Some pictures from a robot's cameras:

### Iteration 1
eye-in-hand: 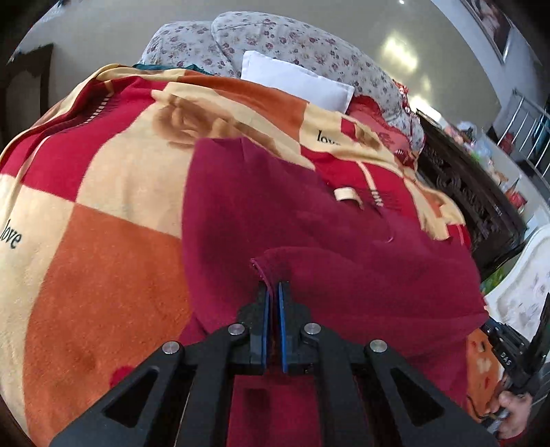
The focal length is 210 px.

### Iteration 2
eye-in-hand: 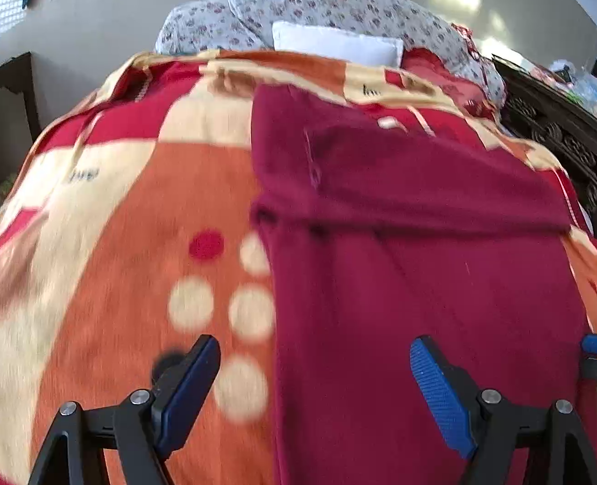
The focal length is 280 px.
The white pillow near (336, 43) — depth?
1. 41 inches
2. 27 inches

2. 27 inches

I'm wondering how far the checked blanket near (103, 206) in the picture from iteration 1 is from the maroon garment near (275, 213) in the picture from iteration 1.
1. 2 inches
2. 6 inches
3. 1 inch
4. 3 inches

2. 6 inches

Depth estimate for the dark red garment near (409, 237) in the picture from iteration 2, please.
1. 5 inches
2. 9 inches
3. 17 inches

2. 9 inches

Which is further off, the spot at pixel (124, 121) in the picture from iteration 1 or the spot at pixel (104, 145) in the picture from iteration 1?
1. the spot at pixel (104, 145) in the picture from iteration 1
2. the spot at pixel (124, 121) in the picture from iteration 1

2. the spot at pixel (124, 121) in the picture from iteration 1

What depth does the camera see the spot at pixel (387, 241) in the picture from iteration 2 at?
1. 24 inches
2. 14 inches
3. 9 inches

3. 9 inches

